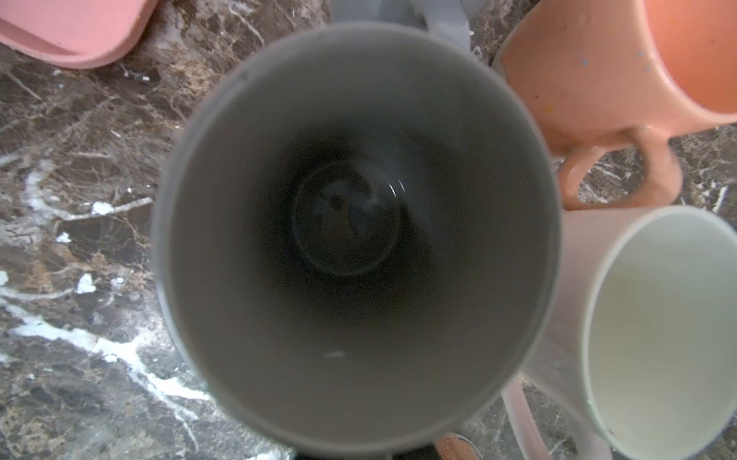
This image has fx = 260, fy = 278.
Please estimate how far the orange mug near (590, 75) lies from the spot at pixel (110, 380).
Roughly 27.4 cm in a straight line.

Please estimate how far the spot at pixel (210, 437) lies from the spot at pixel (487, 436).
Roughly 18.7 cm in a straight line.

Please estimate how far the spot at pixel (80, 103) lies from the pale mug near (654, 330).
Roughly 29.7 cm in a straight line.

Please estimate how far the spot at pixel (541, 69) lies from the spot at pixel (537, 90).
Roughly 0.9 cm in a straight line.

Where along the depth axis is the orange mug near (590, 75), counting from the camera?
About 10.6 cm.

Depth estimate for the pale mug near (654, 330), please.
The pale mug near (654, 330) sits about 11.4 cm away.

Need the closer of the spot at pixel (541, 69) and the spot at pixel (487, 436) to the camera.
The spot at pixel (541, 69) is closer to the camera.

Depth to the spot at pixel (537, 90), please.
The camera is 13.0 cm from the spot at pixel (537, 90).

